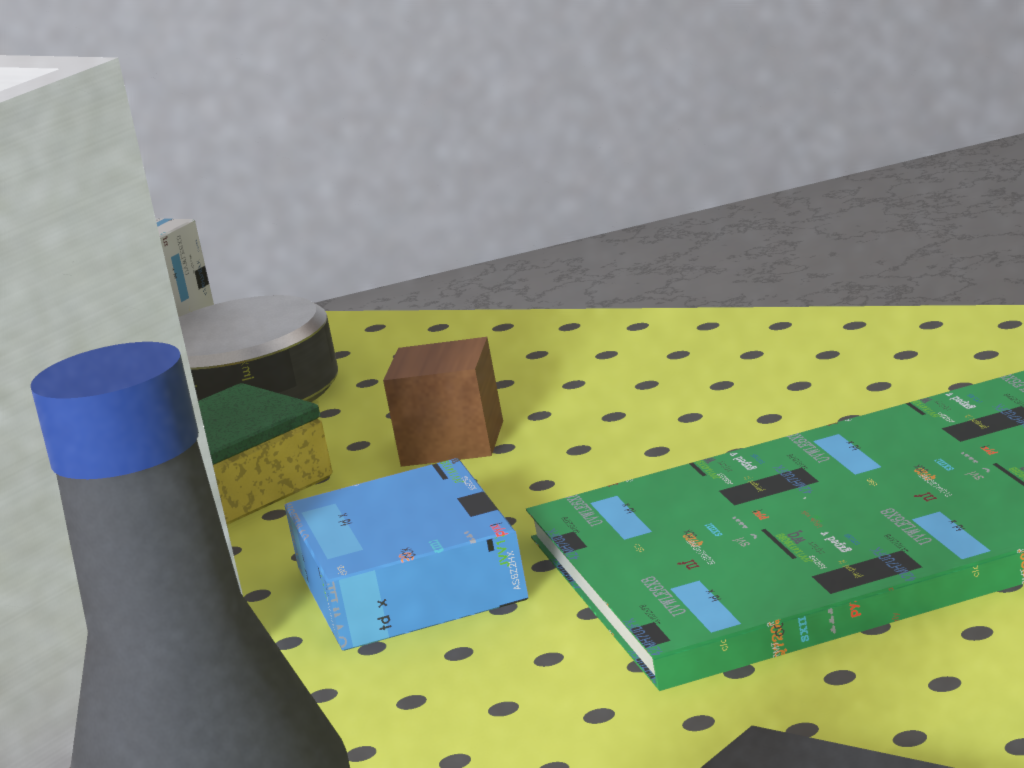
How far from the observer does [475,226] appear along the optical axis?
4257 millimetres

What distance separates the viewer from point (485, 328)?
1.230 m

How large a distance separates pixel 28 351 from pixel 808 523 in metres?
0.280

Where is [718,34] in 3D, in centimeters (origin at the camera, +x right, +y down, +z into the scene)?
(33.7, -57.1, 425.4)

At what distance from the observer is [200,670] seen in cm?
51.8

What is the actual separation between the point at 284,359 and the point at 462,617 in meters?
0.259

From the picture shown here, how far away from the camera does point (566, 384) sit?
3.735 feet

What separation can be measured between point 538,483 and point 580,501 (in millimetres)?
60

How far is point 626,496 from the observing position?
0.976 meters

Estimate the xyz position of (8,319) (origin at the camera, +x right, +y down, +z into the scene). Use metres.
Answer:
(-0.162, -0.021, 0.836)

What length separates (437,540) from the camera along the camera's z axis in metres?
0.928

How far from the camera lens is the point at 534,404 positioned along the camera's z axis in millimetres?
1122

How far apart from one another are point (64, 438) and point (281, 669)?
6.8 centimetres

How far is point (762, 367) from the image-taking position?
1115mm

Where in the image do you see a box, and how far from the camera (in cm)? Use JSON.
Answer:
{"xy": [405, 553], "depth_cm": 92.2}

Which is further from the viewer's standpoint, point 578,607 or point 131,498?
point 578,607

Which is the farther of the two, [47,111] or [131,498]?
[47,111]

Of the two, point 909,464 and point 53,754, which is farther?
point 909,464
